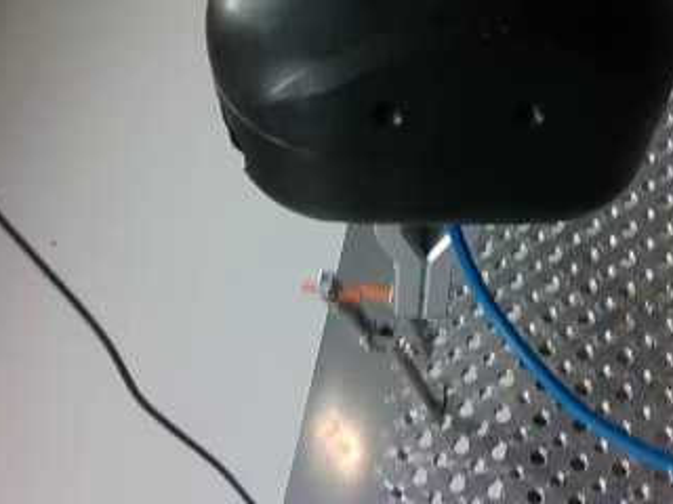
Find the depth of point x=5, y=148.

approx. 142.0 cm

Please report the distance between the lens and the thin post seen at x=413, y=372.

approx. 28.8 cm

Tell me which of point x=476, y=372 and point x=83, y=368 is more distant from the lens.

point x=83, y=368

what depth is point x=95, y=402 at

approx. 109.8 cm

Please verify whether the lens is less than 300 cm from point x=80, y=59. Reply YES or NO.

YES

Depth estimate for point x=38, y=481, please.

approx. 106.9 cm

